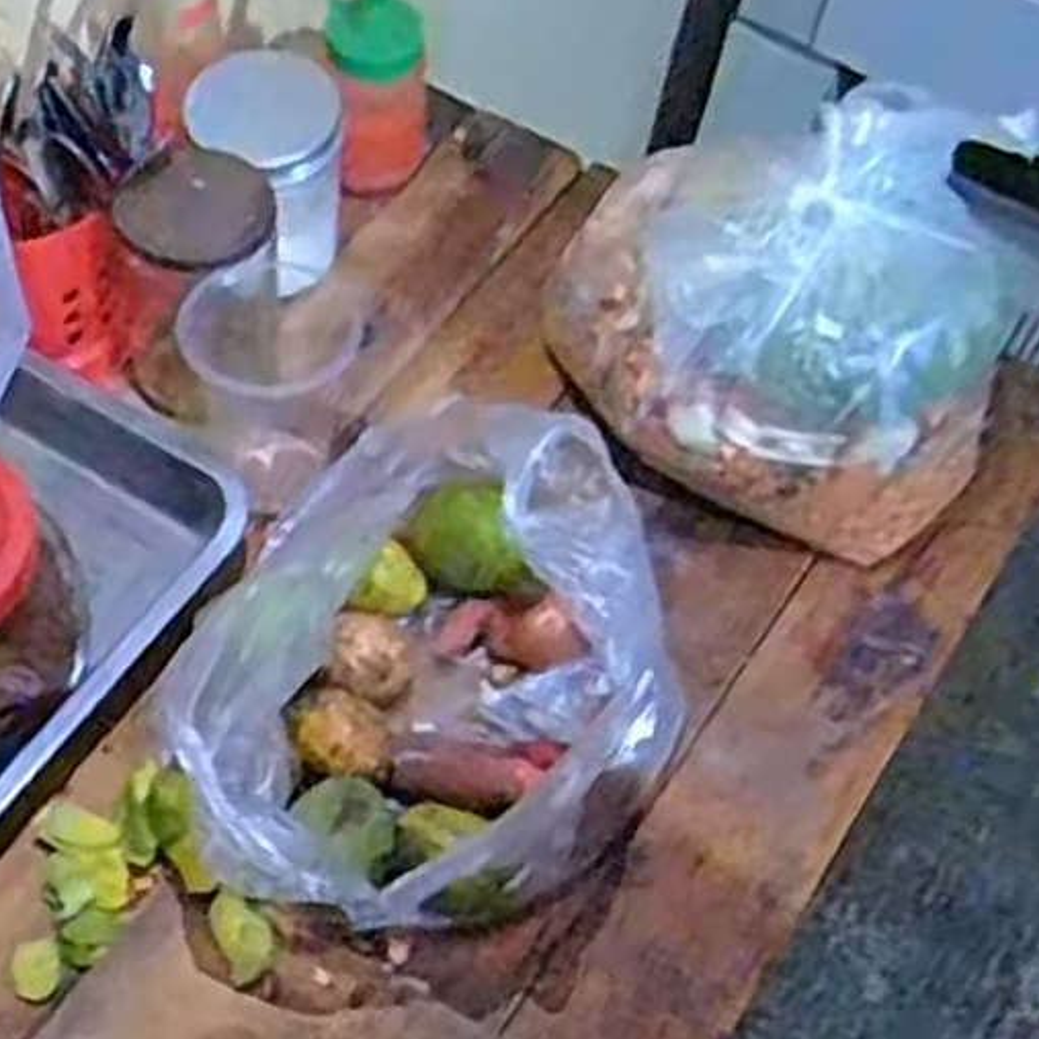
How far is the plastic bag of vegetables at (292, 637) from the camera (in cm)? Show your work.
Endpoints: (438, 403), (438, 931)
Actual size ≈ 24.3 cm
Size in pixels = 931 - 403 = 528 px
Focal length ≈ 1500 px
Distance from the camera = focal length * actual size / size in pixels = 1500 * 24.3 / 528 = 69.0 cm
